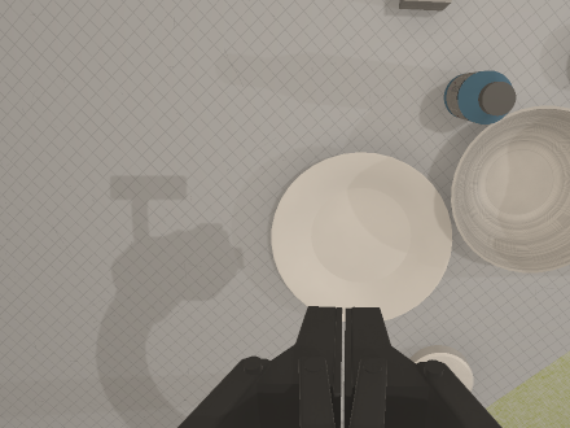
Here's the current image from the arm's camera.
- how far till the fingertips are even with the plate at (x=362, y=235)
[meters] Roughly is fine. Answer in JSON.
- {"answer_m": 0.37}
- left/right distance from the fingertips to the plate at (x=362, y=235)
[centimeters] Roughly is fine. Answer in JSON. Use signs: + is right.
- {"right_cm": 2}
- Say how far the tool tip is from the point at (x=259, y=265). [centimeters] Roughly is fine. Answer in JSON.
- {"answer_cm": 44}
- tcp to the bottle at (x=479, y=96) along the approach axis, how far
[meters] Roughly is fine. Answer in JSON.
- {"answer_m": 0.29}
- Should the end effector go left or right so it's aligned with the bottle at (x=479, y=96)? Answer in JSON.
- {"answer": "right"}
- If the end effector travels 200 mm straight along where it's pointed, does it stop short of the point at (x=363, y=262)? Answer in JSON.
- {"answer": true}
